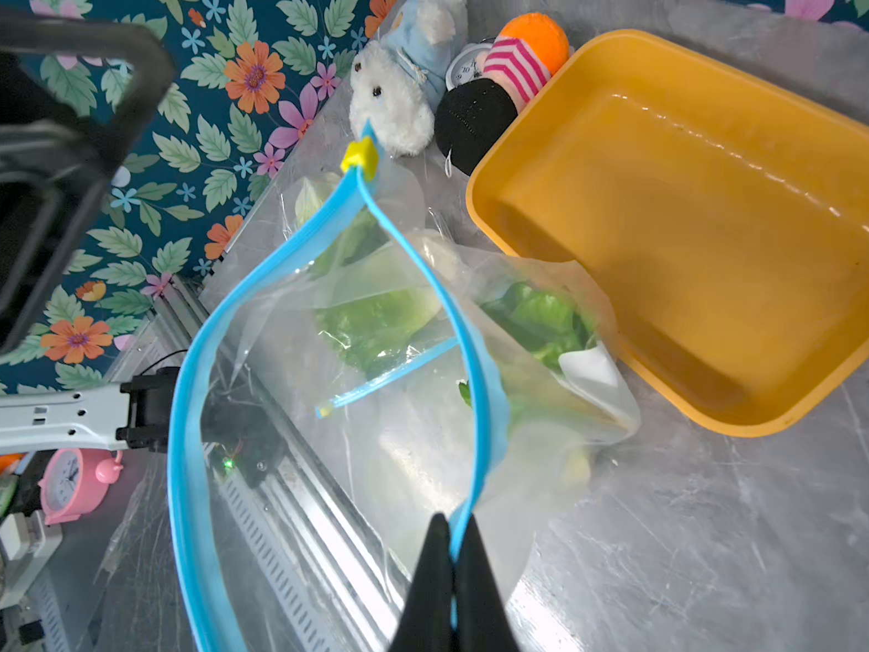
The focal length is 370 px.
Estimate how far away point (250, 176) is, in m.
0.685
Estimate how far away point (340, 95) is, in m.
0.628
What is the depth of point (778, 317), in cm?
33.4
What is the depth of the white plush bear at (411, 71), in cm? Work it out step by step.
Actual span ≈ 11.7 cm
Edges: (359, 53), (444, 83)
Span in the image = √((444 - 359)² + (83 - 53)²) = 90 px
Depth = focal length × actual span / span in the image = 370 × 11.7 / 90 = 48.1 cm
